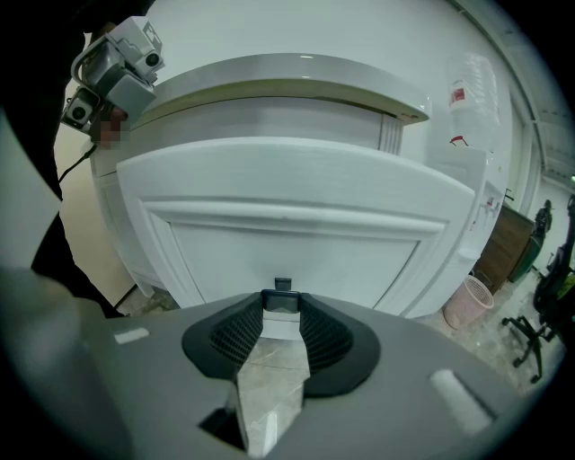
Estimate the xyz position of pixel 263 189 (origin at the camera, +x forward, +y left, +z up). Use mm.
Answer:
(90, 14, 26)

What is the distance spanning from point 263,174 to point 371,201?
7.8cm

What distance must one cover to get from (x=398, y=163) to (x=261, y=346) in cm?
68.5

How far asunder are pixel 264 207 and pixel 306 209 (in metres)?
0.029

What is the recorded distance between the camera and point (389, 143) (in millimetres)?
189

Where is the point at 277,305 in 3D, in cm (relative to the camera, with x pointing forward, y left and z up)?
(10.5, 0.6, -6.6)

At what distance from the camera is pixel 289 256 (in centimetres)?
11.4

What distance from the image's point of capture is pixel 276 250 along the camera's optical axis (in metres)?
0.112

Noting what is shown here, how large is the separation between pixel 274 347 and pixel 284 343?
0.045 metres

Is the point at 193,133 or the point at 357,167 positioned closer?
the point at 357,167

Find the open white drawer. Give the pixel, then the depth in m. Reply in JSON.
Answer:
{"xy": [288, 242], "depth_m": 0.109}

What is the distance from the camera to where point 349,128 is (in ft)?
0.618

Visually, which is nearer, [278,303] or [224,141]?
[224,141]

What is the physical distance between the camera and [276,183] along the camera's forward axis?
88 millimetres

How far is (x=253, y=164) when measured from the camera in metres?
0.083

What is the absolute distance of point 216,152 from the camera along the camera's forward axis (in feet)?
0.262

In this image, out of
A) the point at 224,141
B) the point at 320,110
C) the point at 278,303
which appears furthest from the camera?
the point at 320,110

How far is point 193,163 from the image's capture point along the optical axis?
0.084m
